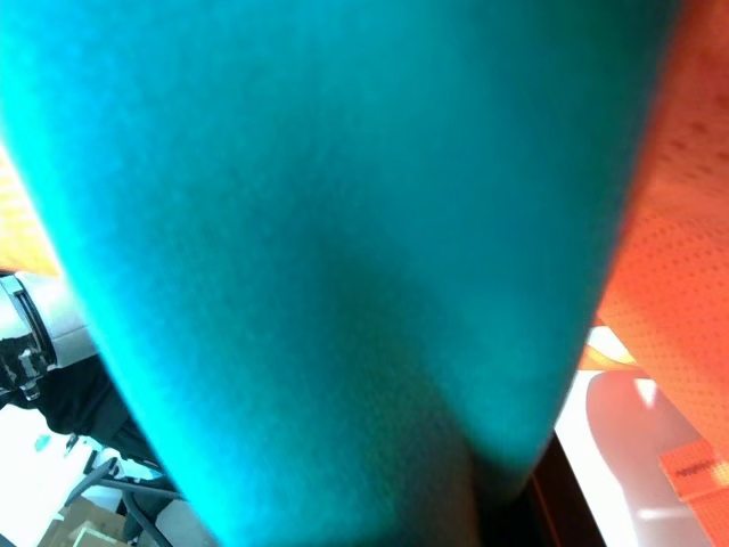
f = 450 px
How do the spot at [655, 507] and the spot at [336, 335] compare, which is closer to the camera?
=> The spot at [336, 335].
Give me the range from the camera to the spot at [480, 94].
=> 4.9 centimetres.
Distance of the spot at [504, 439] from the lens?
=> 6.1 centimetres.
What's the range from the camera to the spot at [146, 269]?
=> 4.9 centimetres.
